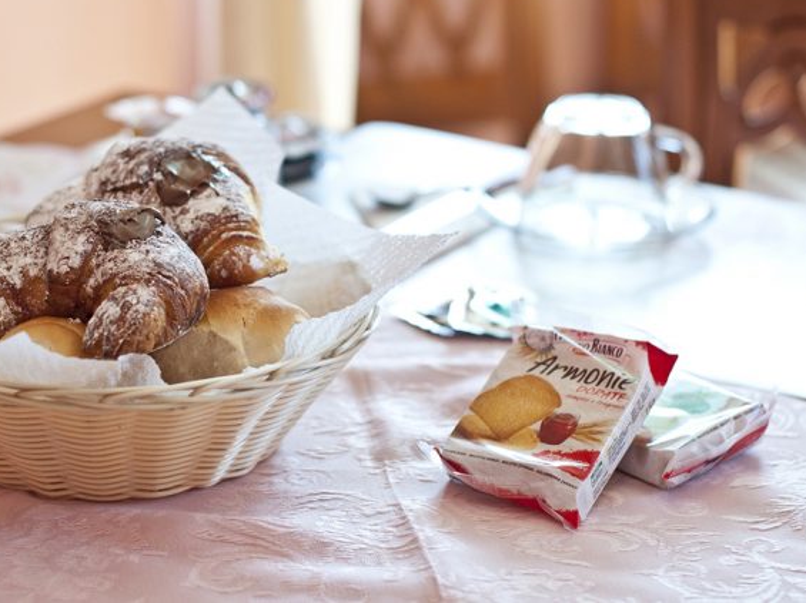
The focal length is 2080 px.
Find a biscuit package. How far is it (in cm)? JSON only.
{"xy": [555, 418], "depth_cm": 94.5}
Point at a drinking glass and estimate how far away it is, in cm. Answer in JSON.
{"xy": [606, 177], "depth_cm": 131.3}
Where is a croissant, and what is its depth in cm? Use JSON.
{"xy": [76, 281], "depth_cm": 92.4}
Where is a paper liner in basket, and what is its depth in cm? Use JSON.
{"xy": [288, 223], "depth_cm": 108.1}
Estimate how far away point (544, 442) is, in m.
0.94
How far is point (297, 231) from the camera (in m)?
1.07
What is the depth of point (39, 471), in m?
0.94
